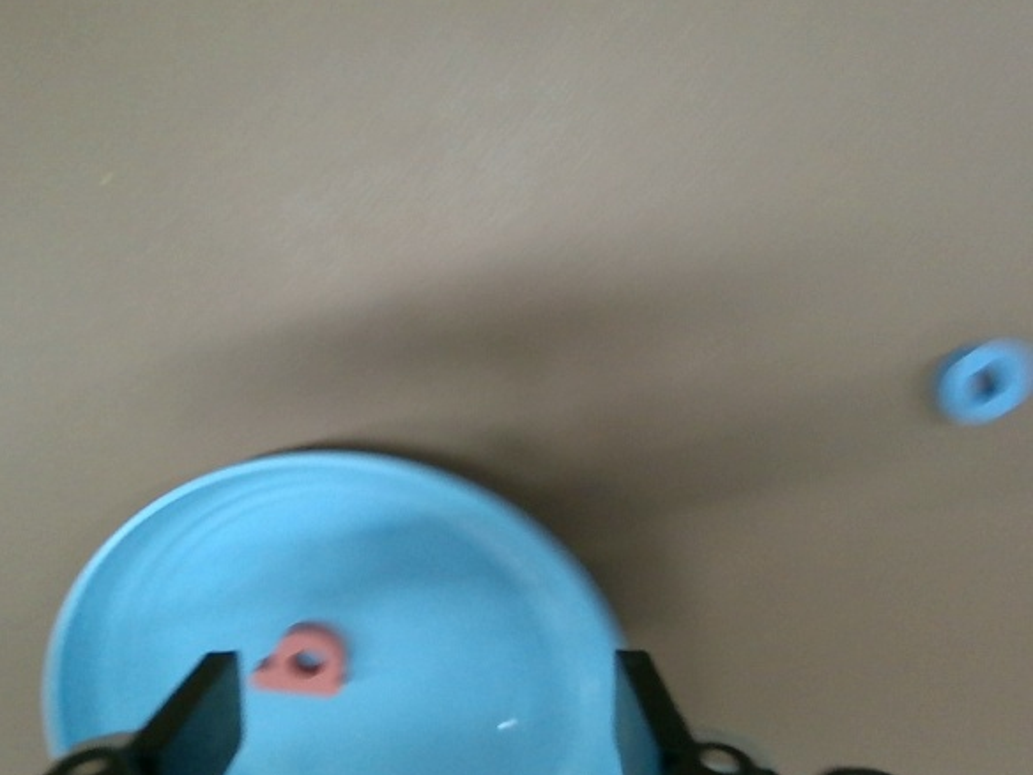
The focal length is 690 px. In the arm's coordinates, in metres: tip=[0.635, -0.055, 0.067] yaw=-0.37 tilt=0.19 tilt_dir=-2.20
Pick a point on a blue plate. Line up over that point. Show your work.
Blue plate: pixel (432, 545)
Where the gripper would land: (450, 548)
Error right in the image ≈ -0.007 m
Error up in the image ≈ 0.001 m
Image right, in the arm's axes = (cos(yaw), sin(yaw)) = (cos(-0.37), sin(-0.37)) = (0.932, -0.362)
Image up, in the arm's axes = (-sin(yaw), cos(yaw)) = (0.362, 0.932)
Move = error right × image right + error up × image up = -0.007 × (0.932, -0.362) + 0.001 × (0.362, 0.932) = (-0.006, 0.003) m
New position = tip + move = (0.635, -0.055) + (-0.006, 0.003) = (0.629, -0.052) m
Distance to move = √((-0.006)² + 0.003²) = 0.007 m
Lined up to begin with (within 0.02 m)? 0.007 < 0.02, so yes
